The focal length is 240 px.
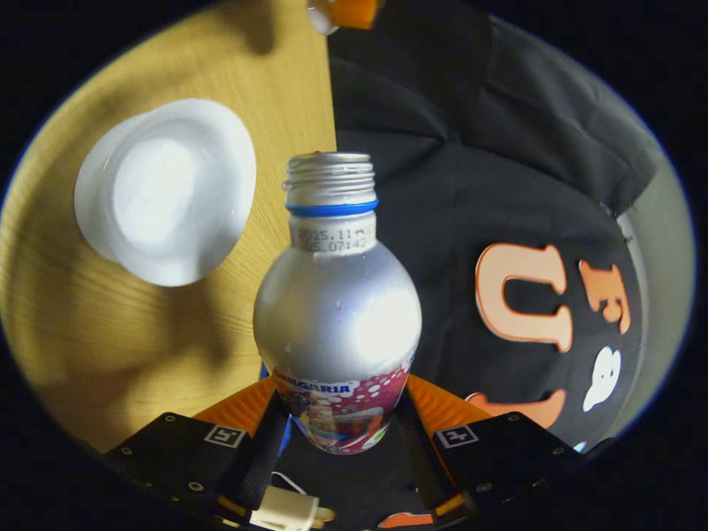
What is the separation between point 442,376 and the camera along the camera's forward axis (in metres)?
0.379

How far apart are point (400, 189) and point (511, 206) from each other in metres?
0.273

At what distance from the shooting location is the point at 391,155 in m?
0.499

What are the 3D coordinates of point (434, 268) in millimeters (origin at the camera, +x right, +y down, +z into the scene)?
(173, 7, 485)

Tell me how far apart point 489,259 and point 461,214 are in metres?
0.126

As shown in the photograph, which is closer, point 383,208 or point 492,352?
point 492,352

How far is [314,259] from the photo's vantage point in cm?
7.1

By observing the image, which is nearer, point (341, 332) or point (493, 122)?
point (341, 332)

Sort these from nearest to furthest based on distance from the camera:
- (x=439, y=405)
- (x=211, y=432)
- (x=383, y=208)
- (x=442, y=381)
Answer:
1. (x=211, y=432)
2. (x=439, y=405)
3. (x=442, y=381)
4. (x=383, y=208)

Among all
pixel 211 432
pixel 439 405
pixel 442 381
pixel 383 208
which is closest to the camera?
pixel 211 432

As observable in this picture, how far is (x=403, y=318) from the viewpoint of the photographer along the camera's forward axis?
0.073m

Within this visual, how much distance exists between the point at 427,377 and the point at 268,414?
38.5 centimetres

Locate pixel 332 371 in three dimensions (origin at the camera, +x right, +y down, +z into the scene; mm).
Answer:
(-6, 36, 64)

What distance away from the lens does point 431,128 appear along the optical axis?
0.467 meters

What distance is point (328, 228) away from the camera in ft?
0.224

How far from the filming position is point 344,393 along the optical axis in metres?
0.070

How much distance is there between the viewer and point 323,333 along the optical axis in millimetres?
64

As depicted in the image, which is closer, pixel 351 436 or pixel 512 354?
pixel 351 436

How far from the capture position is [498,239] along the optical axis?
18.11 inches

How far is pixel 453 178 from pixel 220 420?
0.583m

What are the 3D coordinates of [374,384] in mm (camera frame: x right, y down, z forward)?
(7, 46, 71)

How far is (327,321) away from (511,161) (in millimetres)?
624

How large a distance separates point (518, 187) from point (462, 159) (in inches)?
6.16
